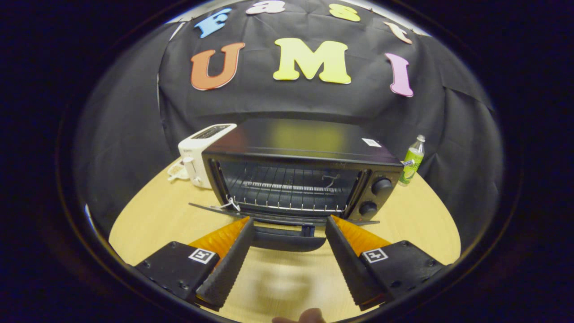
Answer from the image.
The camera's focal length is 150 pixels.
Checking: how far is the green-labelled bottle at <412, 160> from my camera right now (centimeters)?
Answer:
Approximately 28.6 centimeters.
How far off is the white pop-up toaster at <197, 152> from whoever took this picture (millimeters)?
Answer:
302 millimeters, roughly.
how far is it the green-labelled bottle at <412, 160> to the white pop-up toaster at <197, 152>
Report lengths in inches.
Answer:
It's about 21.4 inches.
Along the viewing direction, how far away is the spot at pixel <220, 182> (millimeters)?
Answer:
238 millimeters from the camera.
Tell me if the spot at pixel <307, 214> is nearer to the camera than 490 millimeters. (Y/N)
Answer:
Y
